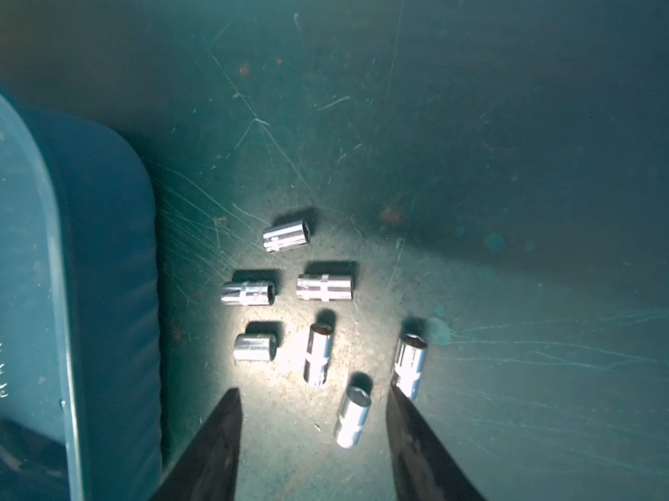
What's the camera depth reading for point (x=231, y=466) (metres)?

0.09

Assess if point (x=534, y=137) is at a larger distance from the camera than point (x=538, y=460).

no

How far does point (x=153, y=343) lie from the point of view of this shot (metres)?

0.16

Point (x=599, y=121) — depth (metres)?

0.13

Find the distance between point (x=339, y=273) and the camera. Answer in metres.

0.15

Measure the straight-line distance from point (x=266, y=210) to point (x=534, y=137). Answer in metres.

0.12

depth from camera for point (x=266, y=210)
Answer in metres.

0.15

